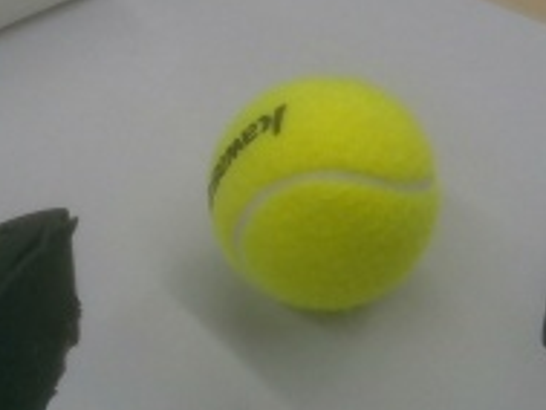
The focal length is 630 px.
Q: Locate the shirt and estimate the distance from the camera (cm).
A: I can't spot any shirt.
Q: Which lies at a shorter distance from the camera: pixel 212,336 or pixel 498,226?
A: Pixel 212,336
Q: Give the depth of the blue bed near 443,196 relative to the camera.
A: I don't see the blue bed anywhere in the frame.
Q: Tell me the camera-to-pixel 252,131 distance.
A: 16.5 cm
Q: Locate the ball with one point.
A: 325,192
